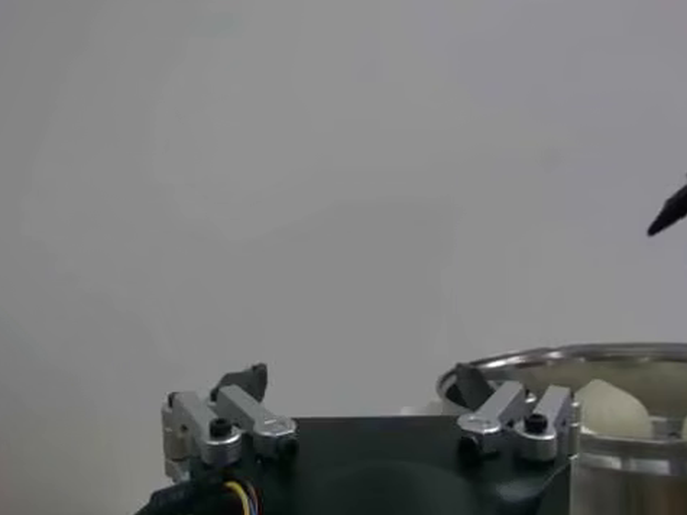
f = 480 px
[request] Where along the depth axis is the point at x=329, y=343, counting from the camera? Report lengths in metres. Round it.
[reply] Approximately 0.67 metres
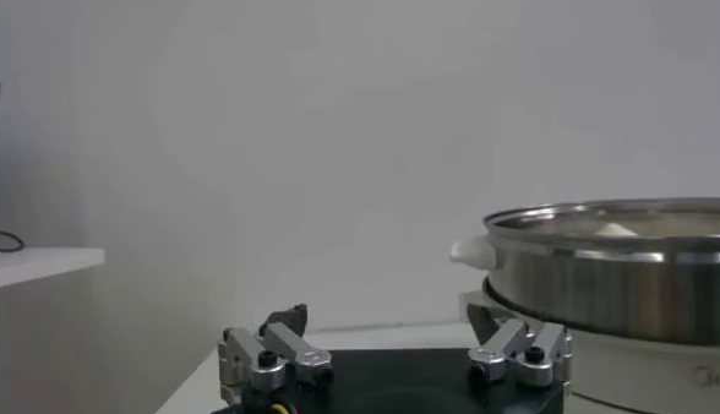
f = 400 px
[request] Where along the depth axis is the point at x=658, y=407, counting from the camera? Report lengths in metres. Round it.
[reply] Approximately 0.26 metres
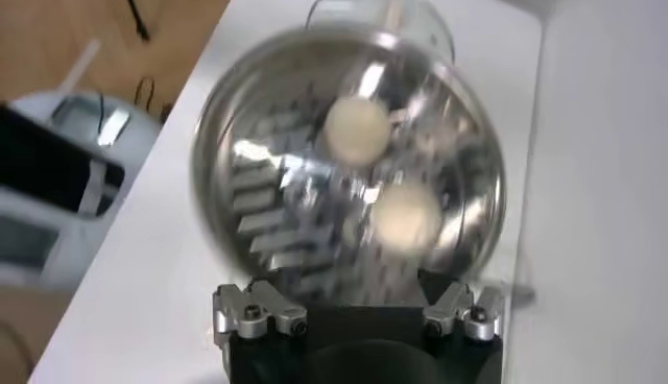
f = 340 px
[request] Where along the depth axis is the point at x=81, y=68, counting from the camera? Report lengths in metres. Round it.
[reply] Approximately 1.27 metres
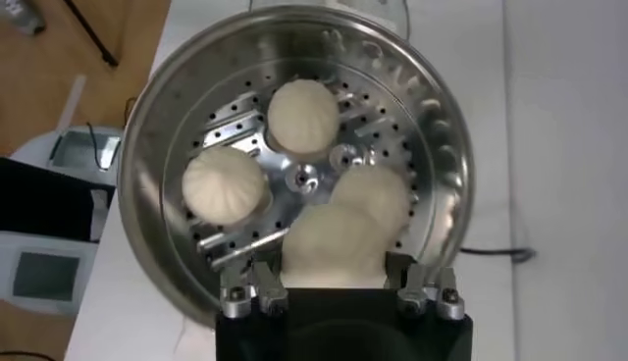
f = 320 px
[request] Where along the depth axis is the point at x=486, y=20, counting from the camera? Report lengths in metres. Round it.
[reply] Approximately 0.58 metres
